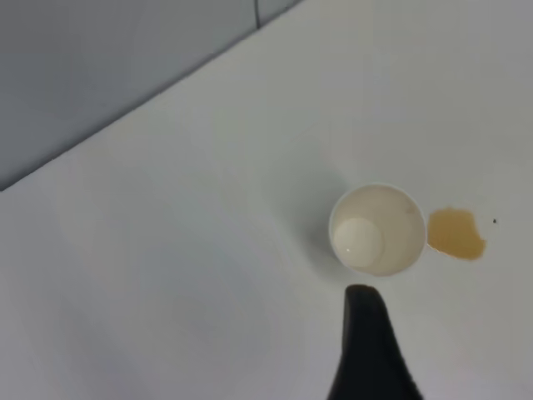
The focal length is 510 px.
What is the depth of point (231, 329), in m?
0.573
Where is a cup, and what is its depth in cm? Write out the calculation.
Location: (377, 230)
Opposite edges: (329, 229), (425, 229)
Apparent size = 425 − 329 = 96 px
Real size ≈ 10.3 cm
Distance from the camera = focal length × real size / apparent size = 510 × 10.3 / 96 = 54.7 cm
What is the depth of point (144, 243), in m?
0.587
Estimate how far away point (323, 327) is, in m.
0.572
